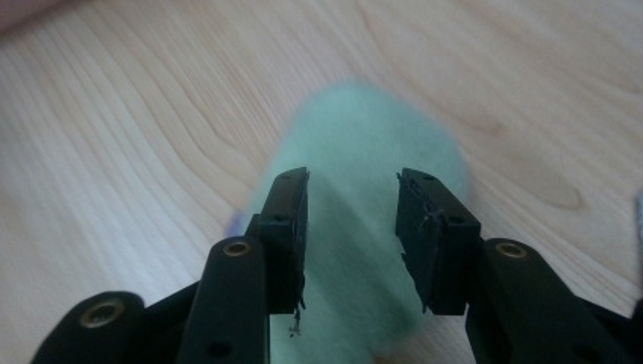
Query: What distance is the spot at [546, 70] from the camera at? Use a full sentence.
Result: The camera depth at the spot at [546, 70] is 15.3 cm.
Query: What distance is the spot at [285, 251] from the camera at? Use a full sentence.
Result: The camera depth at the spot at [285, 251] is 7.4 cm.
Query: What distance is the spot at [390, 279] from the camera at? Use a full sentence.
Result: The camera depth at the spot at [390, 279] is 11.1 cm.
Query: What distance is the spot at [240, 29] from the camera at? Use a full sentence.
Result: The camera depth at the spot at [240, 29] is 16.9 cm.
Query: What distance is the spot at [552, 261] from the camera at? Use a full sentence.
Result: The camera depth at the spot at [552, 261] is 12.2 cm.
